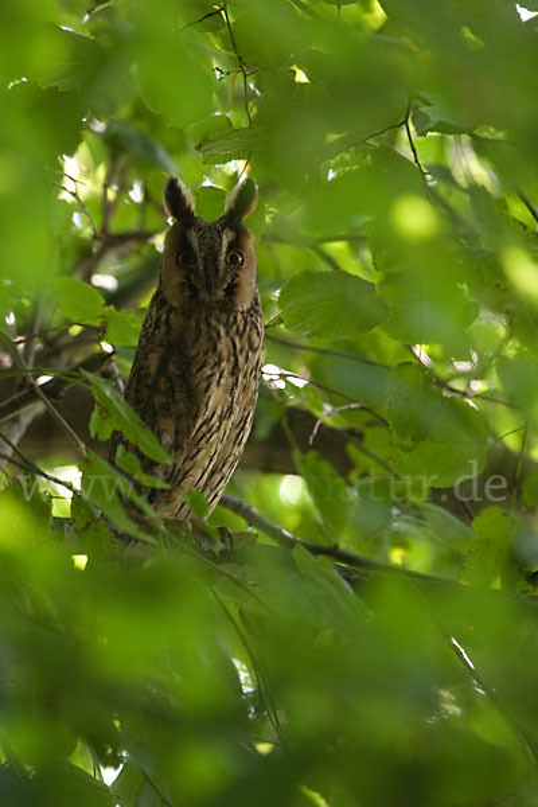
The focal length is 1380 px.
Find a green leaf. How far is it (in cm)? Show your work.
Pixel: (433, 429)
Edges: (392, 371), (466, 476)
Span in pixels = √((466 − 392)² + (476 − 371)²) = 128 px
Real span ≈ 10.7 cm
Depth = focal length × real span / span in pixels = 1380 × 10.7 / 128 = 115.4 cm
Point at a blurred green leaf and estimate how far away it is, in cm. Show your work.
Pixel: (327, 300)
Edges: (279, 301), (385, 308)
Span in pixels = √((385 − 279)² + (308 − 301)²) = 106 px
Real span ≈ 8.4 cm
Depth = focal length × real span / span in pixels = 1380 × 8.4 / 106 = 109.4 cm
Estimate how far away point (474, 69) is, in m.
0.698
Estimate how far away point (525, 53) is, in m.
0.696
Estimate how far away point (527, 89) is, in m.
0.697
